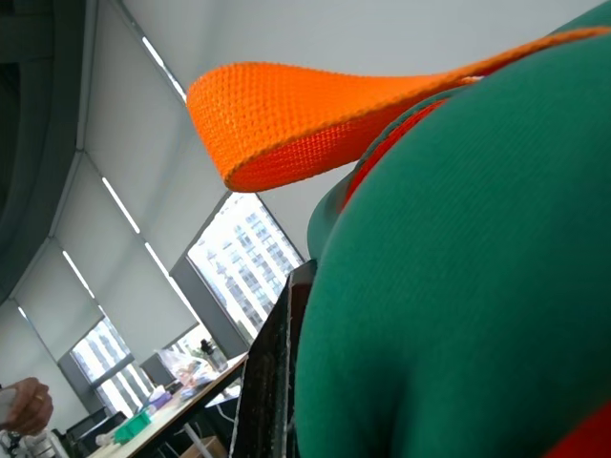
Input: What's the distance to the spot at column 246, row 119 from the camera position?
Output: approx. 0.068 metres
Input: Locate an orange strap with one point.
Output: column 315, row 114
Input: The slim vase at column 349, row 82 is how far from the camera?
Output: There isn't a slim vase in this view.
